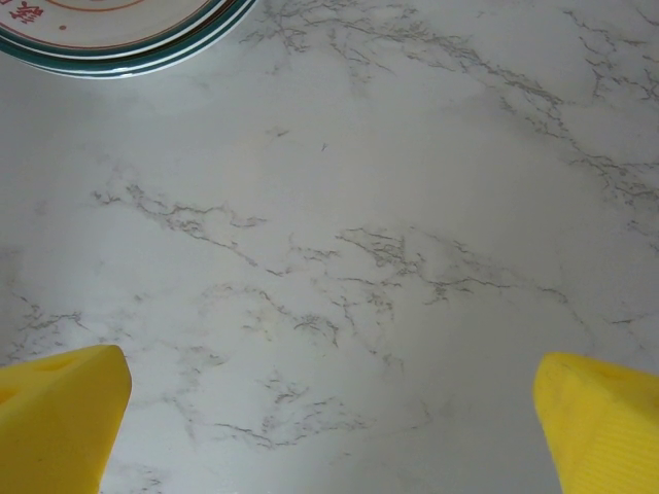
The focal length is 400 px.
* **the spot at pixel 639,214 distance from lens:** 8.9 inches
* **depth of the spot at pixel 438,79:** 9.0 inches
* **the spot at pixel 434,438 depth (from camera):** 8.7 inches
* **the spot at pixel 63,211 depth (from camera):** 8.9 inches
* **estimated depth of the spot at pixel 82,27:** 8.5 inches
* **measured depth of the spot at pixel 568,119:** 9.0 inches
